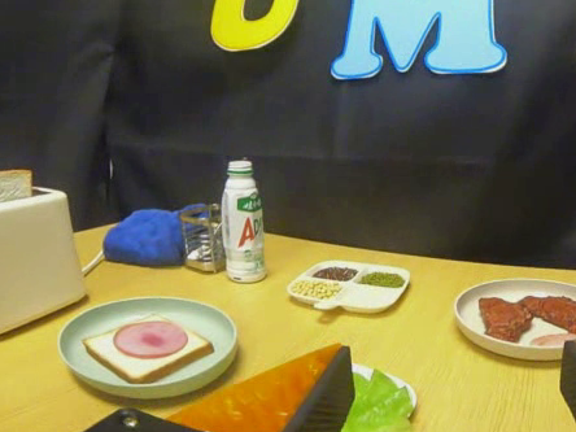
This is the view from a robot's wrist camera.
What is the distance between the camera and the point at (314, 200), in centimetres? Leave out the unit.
76.7
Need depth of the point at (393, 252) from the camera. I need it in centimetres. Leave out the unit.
69.4
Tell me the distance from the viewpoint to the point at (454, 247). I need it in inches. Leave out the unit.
24.9
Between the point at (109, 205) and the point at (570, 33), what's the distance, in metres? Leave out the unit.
1.245
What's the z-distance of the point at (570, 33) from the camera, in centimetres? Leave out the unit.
46.2
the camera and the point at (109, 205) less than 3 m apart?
Yes.
